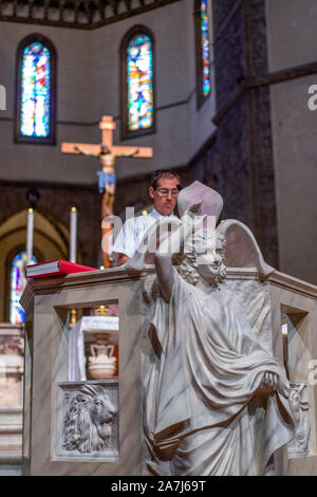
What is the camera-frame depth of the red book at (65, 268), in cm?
317.8
